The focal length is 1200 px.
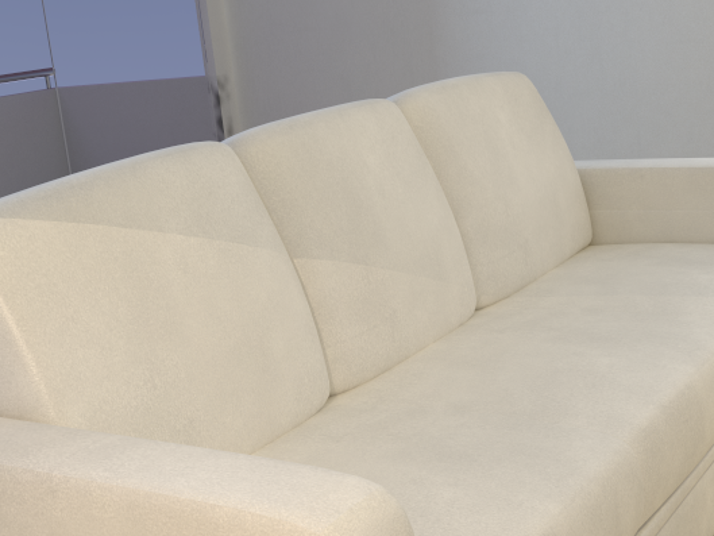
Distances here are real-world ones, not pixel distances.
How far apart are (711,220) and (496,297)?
68cm

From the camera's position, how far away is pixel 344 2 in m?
5.49

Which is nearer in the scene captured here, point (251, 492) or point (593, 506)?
point (251, 492)

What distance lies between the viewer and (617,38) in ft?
15.9

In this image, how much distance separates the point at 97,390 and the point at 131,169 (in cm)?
39

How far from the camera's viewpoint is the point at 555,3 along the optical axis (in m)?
4.96

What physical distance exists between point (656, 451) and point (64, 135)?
369 cm

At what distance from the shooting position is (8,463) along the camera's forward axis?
4.74ft

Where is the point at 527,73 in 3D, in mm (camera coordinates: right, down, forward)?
(725, -828, 5098)

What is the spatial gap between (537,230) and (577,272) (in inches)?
5.3

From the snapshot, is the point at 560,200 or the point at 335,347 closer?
the point at 335,347

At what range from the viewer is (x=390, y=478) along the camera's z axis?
5.67 feet

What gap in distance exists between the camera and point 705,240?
300 centimetres

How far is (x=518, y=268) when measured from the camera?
2725 mm

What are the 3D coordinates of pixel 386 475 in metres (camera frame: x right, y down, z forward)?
(0.04, 0.30, 1.74)

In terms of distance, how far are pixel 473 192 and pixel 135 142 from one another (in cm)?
307

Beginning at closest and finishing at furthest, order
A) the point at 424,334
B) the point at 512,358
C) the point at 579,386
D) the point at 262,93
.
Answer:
1. the point at 579,386
2. the point at 512,358
3. the point at 424,334
4. the point at 262,93

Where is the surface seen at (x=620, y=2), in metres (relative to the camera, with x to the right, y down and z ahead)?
(1.06, -1.07, 4.81)

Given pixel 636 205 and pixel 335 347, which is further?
pixel 636 205

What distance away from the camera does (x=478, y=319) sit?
2546 mm

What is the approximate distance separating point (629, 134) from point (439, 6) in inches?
40.1

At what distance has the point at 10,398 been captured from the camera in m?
1.64

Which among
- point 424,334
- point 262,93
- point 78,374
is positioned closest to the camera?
point 78,374
